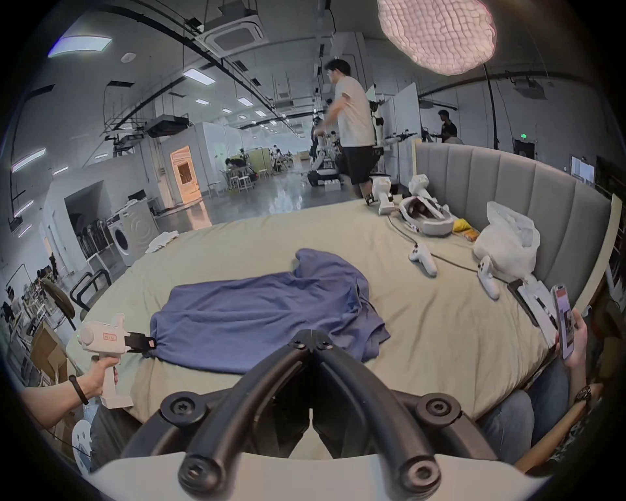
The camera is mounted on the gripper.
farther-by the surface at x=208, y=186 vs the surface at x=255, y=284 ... 213 in
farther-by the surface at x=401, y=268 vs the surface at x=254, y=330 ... 5 in
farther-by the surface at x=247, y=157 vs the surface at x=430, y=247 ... 219 in
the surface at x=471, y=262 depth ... 18 in
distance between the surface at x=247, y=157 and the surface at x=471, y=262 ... 288 in
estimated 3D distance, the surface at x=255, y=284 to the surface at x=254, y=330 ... 7 in
